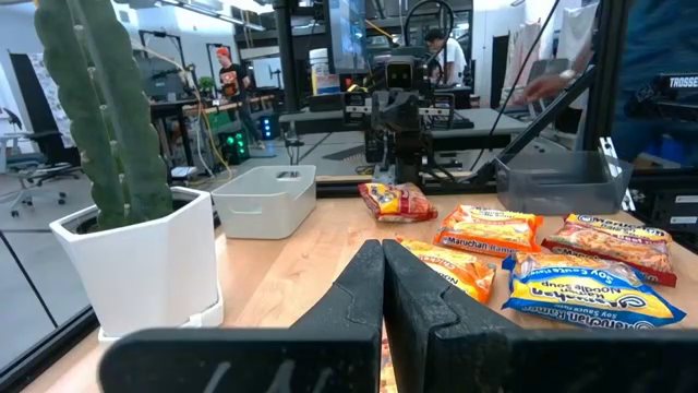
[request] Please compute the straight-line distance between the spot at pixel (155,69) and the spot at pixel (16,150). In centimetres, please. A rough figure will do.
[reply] Roughly 185 cm.
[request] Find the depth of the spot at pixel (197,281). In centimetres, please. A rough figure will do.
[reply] Maybe 36 cm.
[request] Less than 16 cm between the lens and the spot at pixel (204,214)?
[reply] Nope.
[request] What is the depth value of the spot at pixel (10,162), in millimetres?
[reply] Depth: 3841 mm.
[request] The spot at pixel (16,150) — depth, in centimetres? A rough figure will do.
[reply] Roughly 397 cm.
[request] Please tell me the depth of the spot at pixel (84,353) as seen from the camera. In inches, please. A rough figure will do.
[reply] It's roughly 14 in from the lens.
